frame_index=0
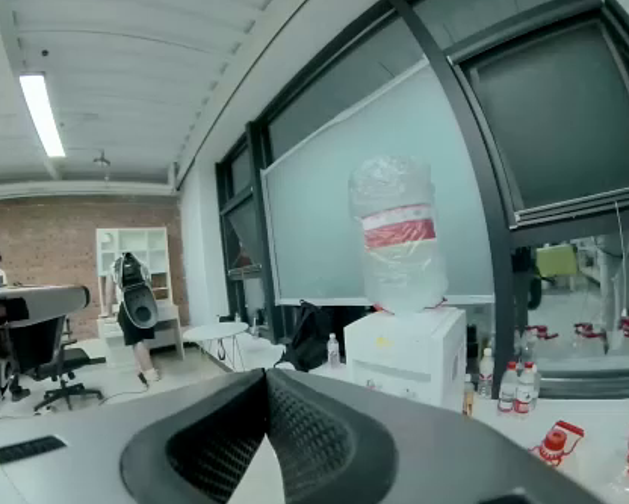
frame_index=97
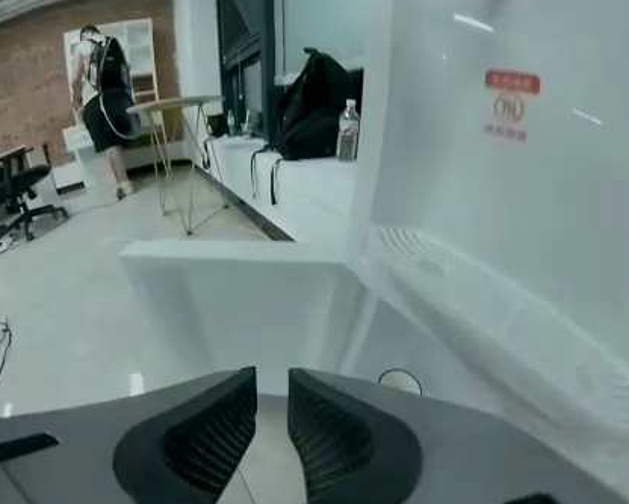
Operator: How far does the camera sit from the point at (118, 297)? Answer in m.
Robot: In this image, the depth of the point at (118, 297) is roughly 0.64 meters.
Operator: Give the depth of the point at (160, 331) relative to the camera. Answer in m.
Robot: From the viewpoint of this photo, the point at (160, 331) is 0.30 meters away.
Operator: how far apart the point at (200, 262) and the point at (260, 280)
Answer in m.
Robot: In the real scene, the point at (200, 262) and the point at (260, 280) are separated by 0.07 meters, point to point.
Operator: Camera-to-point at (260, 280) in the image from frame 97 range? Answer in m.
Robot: The picture puts the point at (260, 280) in the image from frame 97 at a depth of 0.26 meters.
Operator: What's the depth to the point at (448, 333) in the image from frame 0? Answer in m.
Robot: The distance between the lens and the point at (448, 333) in the image from frame 0 is 0.57 meters.
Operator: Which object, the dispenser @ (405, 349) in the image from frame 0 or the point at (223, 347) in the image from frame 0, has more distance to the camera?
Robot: Between the point at (223, 347) in the image from frame 0 and the dispenser @ (405, 349) in the image from frame 0, the one that lies farther from the camera is the point at (223, 347) in the image from frame 0.
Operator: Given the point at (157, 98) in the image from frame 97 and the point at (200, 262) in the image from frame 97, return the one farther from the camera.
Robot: When the point at (157, 98) in the image from frame 97 and the point at (200, 262) in the image from frame 97 are compared by camera distance, the farther is the point at (157, 98) in the image from frame 97.
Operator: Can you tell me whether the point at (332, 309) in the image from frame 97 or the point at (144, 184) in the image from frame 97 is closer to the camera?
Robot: Between the point at (332, 309) in the image from frame 97 and the point at (144, 184) in the image from frame 97, the lens is nearest to the point at (332, 309) in the image from frame 97.
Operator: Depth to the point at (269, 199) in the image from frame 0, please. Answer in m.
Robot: The point at (269, 199) in the image from frame 0 has a depth from the camera of 2.26 meters.
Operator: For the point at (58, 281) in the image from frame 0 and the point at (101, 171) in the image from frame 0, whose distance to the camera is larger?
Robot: Ranking the point at (58, 281) in the image from frame 0 and the point at (101, 171) in the image from frame 0 by depth, the farther comes out as the point at (101, 171) in the image from frame 0.
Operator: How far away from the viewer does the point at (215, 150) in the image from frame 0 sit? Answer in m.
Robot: From the look of it, the point at (215, 150) in the image from frame 0 is 2.82 meters from the camera.
